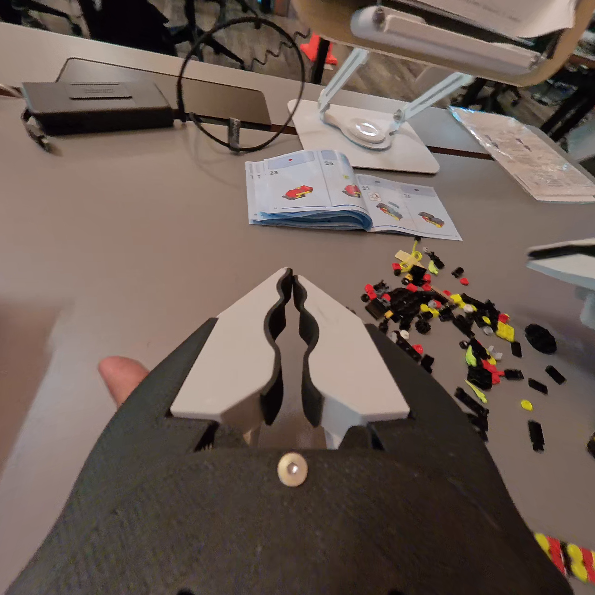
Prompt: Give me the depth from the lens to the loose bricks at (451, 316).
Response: 24.7 centimetres.

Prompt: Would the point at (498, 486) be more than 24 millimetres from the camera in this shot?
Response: Yep.

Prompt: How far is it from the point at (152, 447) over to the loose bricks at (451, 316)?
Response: 26.5 centimetres.

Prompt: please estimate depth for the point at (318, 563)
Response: 3.9 centimetres.

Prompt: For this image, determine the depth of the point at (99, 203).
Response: 22.7 centimetres.

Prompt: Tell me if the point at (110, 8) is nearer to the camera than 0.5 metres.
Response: Nope.

